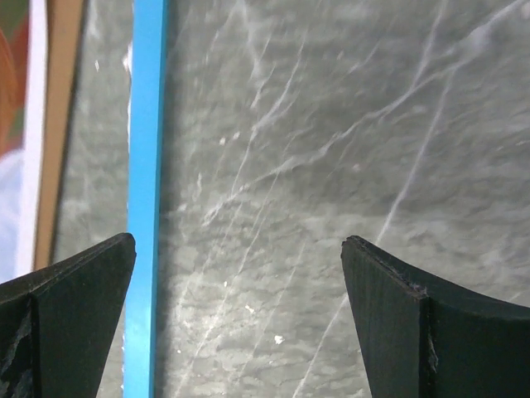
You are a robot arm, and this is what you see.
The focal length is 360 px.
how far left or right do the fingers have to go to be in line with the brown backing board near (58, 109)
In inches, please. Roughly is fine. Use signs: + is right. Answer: -5
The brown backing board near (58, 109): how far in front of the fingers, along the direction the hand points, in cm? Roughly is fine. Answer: 14
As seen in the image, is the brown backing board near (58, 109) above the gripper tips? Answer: yes
